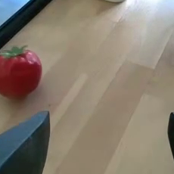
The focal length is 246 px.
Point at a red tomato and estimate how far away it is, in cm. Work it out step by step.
Position in the image: (15, 73)
Opposite edges: (0, 52), (31, 92)
Size in the image = √((31 − 0)² + (92 − 52)²) = 51 px
Actual size ≈ 6.4 cm
Depth = focal length × actual size / size in the image = 246 × 6.4 / 51 = 30.9 cm
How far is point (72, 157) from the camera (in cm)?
28.6
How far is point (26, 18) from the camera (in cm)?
44.1
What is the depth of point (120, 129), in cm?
30.5
